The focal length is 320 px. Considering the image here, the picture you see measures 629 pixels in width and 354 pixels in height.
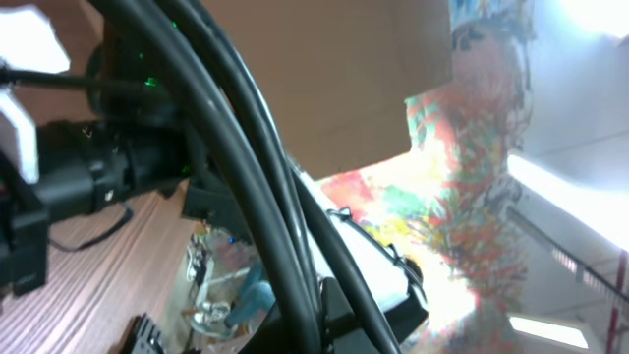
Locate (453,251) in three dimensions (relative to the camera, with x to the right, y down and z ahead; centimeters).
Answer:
(127.1, 67.8, 292.4)

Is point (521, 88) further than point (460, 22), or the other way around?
point (521, 88)

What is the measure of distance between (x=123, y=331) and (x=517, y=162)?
254.8 centimetres

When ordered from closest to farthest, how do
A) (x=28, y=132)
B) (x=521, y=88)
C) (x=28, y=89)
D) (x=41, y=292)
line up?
(x=28, y=132)
(x=41, y=292)
(x=28, y=89)
(x=521, y=88)

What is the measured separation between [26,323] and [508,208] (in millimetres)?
3019

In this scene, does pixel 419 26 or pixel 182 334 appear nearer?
pixel 419 26

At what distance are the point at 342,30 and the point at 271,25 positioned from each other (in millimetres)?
162

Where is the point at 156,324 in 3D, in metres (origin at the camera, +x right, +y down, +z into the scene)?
(-0.305, 0.283, 0.607)

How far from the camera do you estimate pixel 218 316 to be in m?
1.944

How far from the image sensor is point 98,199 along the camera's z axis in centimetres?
18.4

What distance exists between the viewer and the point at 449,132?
2.392m

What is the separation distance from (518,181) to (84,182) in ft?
9.603

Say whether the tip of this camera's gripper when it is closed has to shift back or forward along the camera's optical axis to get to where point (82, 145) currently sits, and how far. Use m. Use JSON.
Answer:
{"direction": "forward", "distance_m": 0.082}

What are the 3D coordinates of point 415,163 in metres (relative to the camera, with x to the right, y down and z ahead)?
(0.789, -0.110, 2.523)

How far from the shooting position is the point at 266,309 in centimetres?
165.3

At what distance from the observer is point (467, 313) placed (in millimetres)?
3268

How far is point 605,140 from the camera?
2.139 m

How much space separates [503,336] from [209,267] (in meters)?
3.119

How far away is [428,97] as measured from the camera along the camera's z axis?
7.474 feet

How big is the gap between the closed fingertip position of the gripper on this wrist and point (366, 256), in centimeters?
22.4

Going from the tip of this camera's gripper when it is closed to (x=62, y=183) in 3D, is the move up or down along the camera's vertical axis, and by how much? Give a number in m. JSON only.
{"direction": "up", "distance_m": 0.031}

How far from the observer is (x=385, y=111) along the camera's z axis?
2.726 feet

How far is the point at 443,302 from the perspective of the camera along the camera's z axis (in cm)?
321.7

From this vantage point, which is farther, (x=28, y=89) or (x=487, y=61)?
(x=487, y=61)

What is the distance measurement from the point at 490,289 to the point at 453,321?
54.2 cm

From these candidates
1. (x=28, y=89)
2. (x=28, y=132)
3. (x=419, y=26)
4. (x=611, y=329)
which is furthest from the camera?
(x=611, y=329)

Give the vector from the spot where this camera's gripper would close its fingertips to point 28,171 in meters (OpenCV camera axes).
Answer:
(-0.137, -0.037, 0.056)
